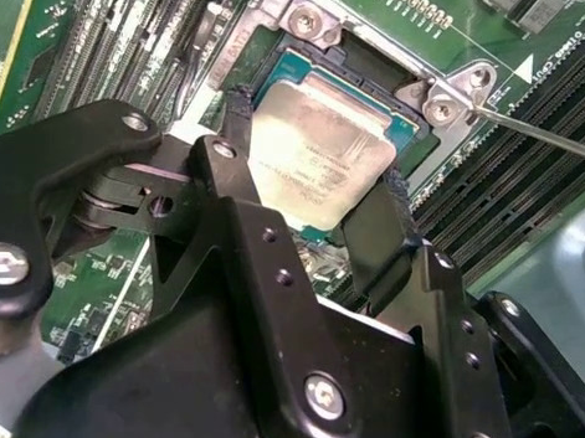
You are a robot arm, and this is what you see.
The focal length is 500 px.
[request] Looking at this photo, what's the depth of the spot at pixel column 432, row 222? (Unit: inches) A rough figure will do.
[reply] I'd estimate 7 inches.
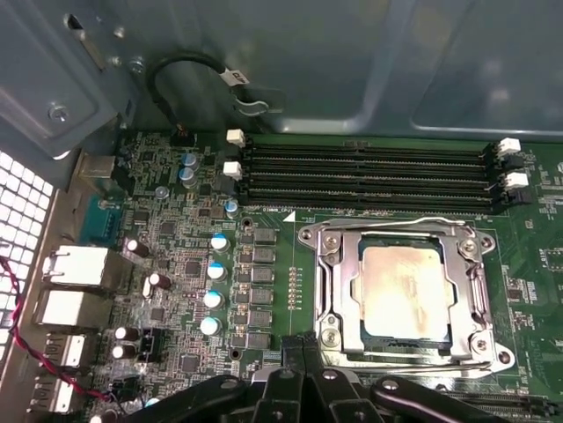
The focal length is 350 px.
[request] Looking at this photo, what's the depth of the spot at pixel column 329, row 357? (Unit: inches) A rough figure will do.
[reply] I'd estimate 6 inches.
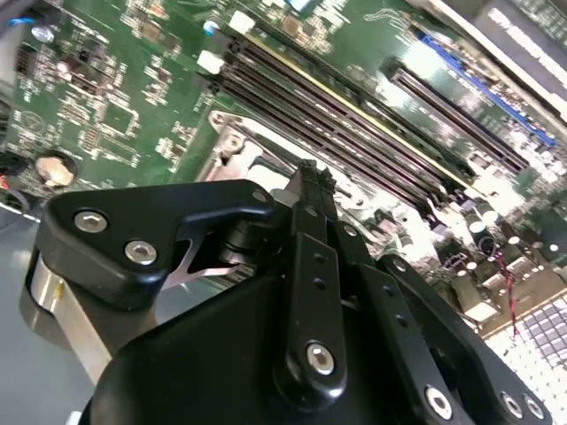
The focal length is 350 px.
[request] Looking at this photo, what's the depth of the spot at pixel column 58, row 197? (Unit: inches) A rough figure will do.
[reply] I'd estimate 3 inches.
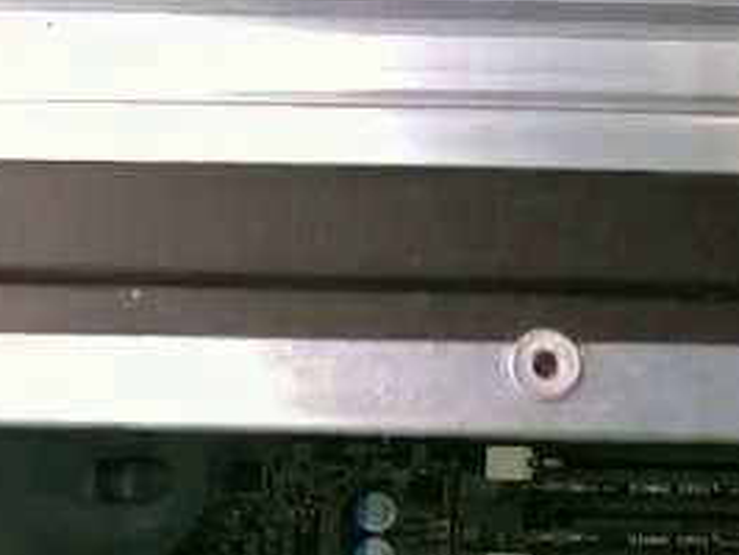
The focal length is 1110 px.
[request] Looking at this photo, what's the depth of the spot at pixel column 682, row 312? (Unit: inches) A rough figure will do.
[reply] I'd estimate 3 inches.
